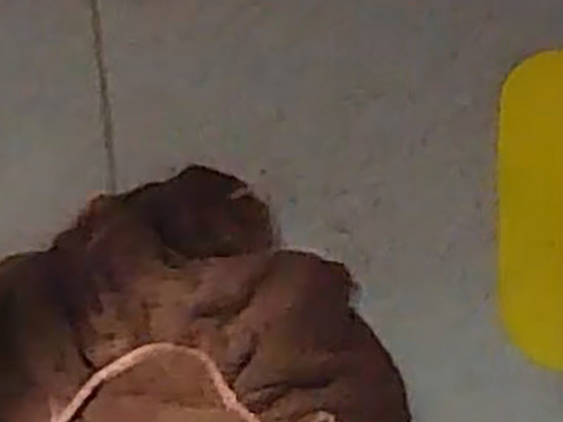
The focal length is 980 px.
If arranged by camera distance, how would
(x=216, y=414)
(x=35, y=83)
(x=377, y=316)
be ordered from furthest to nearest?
(x=35, y=83)
(x=377, y=316)
(x=216, y=414)

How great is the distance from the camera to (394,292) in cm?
37.6

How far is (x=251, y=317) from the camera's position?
34.9 cm

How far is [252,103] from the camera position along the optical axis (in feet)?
1.338

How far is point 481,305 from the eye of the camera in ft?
1.220

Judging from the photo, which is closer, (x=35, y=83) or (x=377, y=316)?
(x=377, y=316)

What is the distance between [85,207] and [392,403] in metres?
0.144

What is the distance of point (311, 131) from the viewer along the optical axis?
0.402 metres

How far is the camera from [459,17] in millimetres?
411

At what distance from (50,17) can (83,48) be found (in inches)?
0.85

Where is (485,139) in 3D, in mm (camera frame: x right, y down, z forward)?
(84, -29, 397)

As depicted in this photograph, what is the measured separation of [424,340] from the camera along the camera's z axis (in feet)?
1.206

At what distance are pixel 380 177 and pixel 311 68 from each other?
56 millimetres

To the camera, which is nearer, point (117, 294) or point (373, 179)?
point (117, 294)

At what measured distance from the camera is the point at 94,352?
0.345 m

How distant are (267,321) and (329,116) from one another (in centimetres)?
9.8

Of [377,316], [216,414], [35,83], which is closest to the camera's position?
[216,414]

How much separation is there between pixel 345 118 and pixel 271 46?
0.152 ft

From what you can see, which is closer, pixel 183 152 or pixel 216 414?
pixel 216 414

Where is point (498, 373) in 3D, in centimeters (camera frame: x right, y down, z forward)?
(8.2, 6.1, 36.1)

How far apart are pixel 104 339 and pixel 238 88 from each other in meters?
0.125

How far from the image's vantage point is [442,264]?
1.246ft

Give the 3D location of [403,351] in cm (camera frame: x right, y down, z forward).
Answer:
(4.6, 5.3, 36.7)
